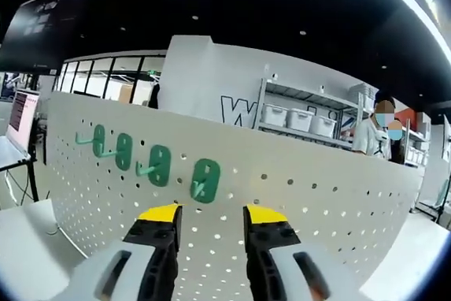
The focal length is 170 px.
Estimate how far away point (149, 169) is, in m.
0.148
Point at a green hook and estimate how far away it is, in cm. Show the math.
Pixel: (205, 180)
Opposite edges: (192, 178), (218, 183)
Apparent size = sqrt((218 - 192)**2 + (183 - 178)**2) = 26 px
Physical size ~ 2.5 cm
Depth = focal length * physical size / apparent size = 170 * 2.5 / 26 = 16.3 cm
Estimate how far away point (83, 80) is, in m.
4.004
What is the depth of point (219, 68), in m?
2.718
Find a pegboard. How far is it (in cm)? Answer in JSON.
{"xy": [325, 218], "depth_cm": 12.0}
